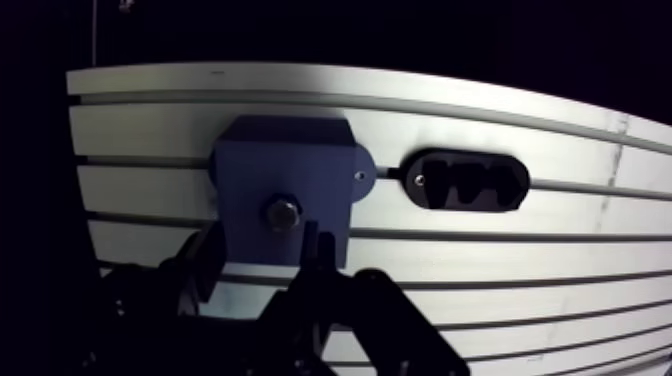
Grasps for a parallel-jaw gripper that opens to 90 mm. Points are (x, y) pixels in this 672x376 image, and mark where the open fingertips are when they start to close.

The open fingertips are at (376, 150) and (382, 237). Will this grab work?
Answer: No

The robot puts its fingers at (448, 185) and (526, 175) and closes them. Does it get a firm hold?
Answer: No

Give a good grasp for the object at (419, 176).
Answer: [[470, 135], [470, 222]]

